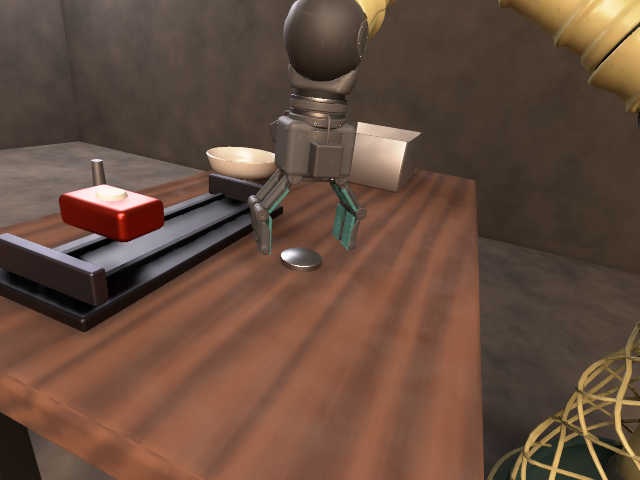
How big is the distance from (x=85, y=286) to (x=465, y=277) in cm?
44.7

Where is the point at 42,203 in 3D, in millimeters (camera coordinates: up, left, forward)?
(233, 1771, 2342)

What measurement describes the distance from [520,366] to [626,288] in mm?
1360

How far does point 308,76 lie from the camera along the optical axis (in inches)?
15.13

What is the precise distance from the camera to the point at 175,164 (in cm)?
359.4

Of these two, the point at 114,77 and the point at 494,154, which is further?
the point at 114,77

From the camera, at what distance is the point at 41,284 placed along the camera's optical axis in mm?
346

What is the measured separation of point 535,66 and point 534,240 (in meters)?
1.16

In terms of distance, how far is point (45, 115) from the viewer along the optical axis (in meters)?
3.59

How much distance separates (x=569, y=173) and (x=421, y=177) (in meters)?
1.95

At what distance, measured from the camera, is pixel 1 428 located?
47.1cm

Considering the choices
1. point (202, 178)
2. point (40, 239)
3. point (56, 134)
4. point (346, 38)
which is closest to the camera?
point (346, 38)

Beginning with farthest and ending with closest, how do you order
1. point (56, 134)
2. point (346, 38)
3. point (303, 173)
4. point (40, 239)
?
point (56, 134) > point (40, 239) > point (303, 173) > point (346, 38)

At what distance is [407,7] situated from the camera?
2451mm

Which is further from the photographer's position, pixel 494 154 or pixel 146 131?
pixel 146 131

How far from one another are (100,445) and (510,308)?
1.98 metres

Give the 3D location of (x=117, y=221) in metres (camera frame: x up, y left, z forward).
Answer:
(0.018, 0.196, 0.356)

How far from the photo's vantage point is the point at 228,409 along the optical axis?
265mm

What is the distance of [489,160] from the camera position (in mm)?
2580

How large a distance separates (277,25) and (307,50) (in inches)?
112.70

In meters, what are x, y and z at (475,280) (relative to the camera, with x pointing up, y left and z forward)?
(-0.056, -0.214, 0.504)

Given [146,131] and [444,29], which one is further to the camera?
[146,131]

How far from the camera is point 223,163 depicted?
740mm
